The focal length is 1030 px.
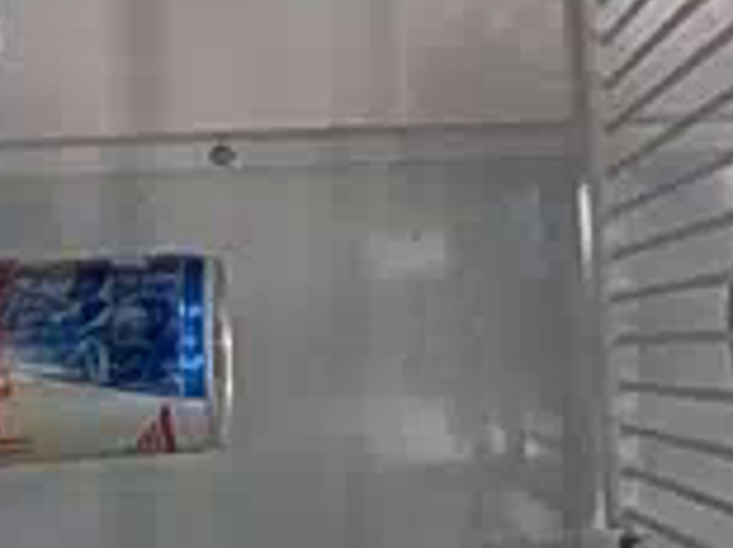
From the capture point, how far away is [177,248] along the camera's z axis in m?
0.413

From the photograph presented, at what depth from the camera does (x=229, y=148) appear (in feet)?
1.363

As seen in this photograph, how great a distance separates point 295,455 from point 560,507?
109 mm

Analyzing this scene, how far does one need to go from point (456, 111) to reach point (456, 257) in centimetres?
5.9

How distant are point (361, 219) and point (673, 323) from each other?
0.431 ft

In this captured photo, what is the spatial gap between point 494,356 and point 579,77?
11.7cm

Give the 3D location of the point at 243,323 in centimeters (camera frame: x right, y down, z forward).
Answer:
(-4.9, 2.0, 41.2)

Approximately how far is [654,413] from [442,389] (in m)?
0.085

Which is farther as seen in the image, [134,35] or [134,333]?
[134,35]

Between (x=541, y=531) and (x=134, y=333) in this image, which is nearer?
(x=134, y=333)

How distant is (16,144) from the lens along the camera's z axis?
0.410 m

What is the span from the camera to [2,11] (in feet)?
1.351

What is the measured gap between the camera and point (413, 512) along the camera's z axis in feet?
1.345

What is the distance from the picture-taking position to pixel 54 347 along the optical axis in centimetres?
24.0

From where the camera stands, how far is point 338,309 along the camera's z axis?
415mm

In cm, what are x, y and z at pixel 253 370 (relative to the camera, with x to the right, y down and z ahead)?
(-4.6, 3.9, 41.1)

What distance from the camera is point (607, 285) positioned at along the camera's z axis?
1.318 feet

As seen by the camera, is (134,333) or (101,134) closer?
(134,333)

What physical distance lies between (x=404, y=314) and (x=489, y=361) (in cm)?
3.9

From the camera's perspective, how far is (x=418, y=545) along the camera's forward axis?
40.9cm

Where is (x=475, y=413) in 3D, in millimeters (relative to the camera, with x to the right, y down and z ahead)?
(44, 57, 414)
